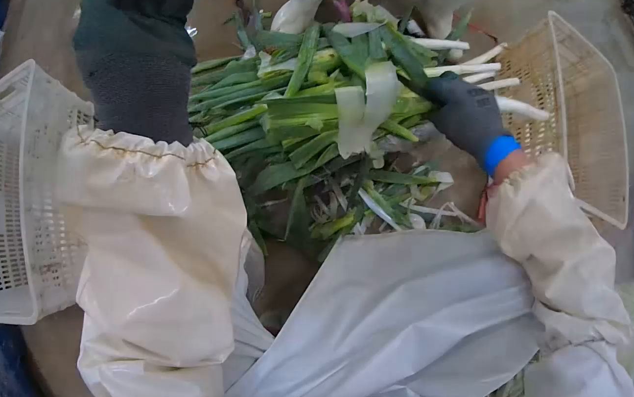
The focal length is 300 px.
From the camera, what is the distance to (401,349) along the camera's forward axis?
0.328m

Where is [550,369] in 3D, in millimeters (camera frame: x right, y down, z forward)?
(218, 157, 182)

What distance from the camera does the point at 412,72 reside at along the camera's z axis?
1.695 feet

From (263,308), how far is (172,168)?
626mm

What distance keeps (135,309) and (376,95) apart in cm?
34.2

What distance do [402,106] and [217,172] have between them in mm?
295

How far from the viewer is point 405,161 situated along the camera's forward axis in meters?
0.760

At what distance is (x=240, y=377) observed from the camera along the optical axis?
11.82 inches

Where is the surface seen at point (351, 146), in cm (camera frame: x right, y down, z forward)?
(5.5, -8.3, 47.1)

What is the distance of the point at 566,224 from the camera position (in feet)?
0.728

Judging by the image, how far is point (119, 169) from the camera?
124 millimetres

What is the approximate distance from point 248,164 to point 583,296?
545mm

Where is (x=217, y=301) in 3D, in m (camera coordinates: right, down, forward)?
(-0.077, 0.077, 0.211)

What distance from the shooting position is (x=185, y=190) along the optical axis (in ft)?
0.474

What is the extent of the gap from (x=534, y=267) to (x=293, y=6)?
2.730ft

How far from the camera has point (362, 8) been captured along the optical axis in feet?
1.783

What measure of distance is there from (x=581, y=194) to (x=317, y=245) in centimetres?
94.3

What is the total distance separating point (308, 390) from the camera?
0.317 m
